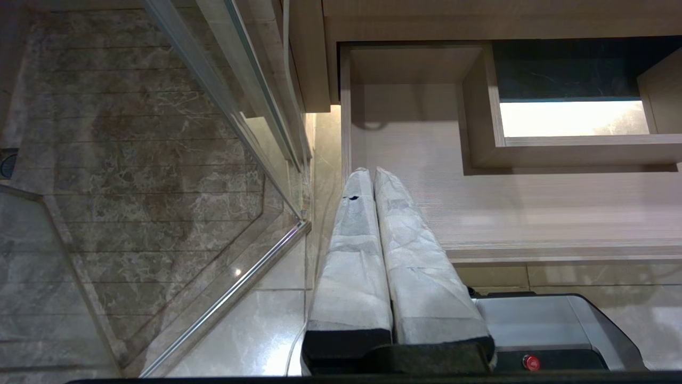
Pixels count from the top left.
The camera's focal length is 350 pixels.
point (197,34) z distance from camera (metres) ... 0.290
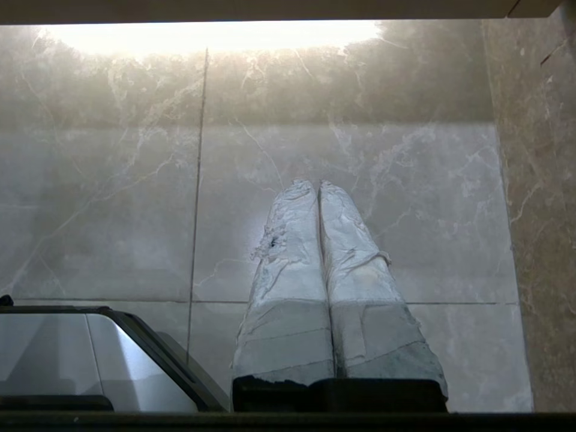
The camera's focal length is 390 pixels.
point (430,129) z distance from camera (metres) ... 0.734
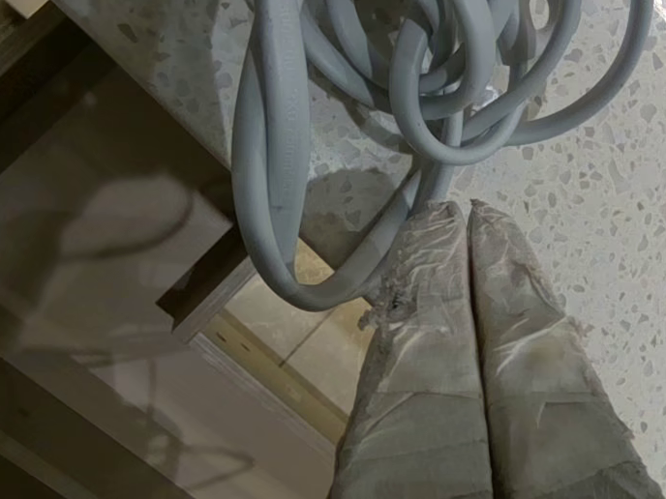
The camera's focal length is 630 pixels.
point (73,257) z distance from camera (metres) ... 0.697
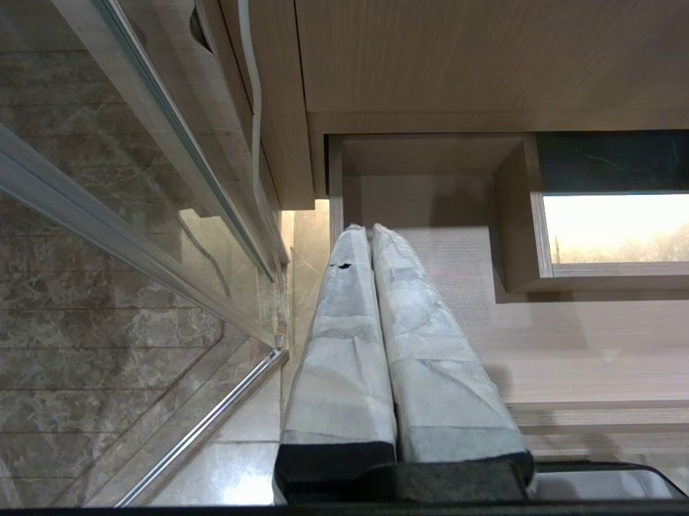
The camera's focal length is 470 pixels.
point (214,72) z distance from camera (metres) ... 0.370
